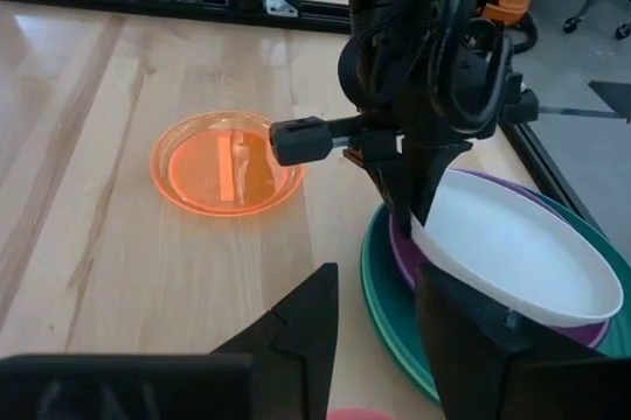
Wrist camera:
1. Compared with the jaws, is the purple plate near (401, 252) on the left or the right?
Right
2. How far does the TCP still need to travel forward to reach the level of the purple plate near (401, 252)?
18 cm
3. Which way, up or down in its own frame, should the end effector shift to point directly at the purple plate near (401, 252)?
Down
